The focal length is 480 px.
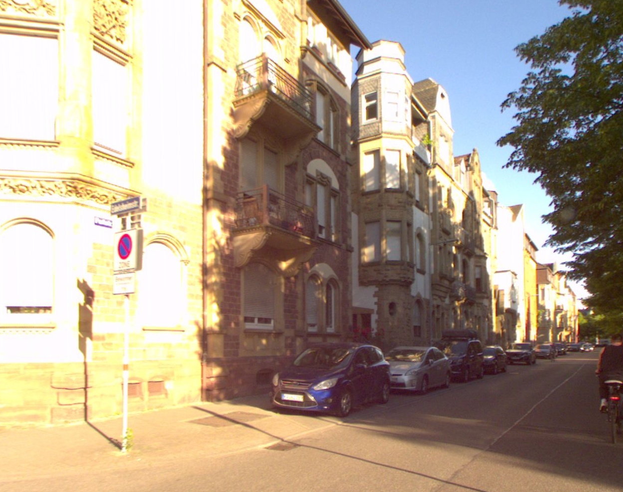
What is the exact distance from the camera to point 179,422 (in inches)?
353

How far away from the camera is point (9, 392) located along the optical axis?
8412 millimetres

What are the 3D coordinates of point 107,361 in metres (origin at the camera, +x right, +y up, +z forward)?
(-4.25, -2.34, 9.53)

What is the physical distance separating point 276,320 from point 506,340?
4053 centimetres

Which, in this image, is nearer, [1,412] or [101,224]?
[1,412]

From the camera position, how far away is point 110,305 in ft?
32.2

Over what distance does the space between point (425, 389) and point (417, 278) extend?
12503mm

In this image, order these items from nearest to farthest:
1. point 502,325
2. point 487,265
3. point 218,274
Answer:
point 218,274, point 487,265, point 502,325

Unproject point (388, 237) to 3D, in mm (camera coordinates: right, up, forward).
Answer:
(3794, 329, 24998)

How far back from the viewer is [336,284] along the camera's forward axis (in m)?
18.8

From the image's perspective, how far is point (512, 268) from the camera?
53517mm

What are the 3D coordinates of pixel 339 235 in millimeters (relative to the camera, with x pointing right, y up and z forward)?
(1057, 334, 19323)

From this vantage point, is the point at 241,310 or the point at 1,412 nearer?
the point at 1,412

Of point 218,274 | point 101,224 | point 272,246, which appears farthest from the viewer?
point 272,246

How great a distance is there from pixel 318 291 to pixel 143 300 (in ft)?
26.7

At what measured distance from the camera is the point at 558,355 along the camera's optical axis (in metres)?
42.4

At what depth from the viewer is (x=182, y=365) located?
11.2 meters

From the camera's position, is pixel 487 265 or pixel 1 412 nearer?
pixel 1 412

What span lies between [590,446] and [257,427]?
5586mm

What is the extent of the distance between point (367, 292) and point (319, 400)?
15317 millimetres

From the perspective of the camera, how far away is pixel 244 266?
42.9 ft

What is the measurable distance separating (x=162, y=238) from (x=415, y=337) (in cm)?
1870

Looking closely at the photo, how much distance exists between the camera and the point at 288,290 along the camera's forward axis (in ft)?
50.1
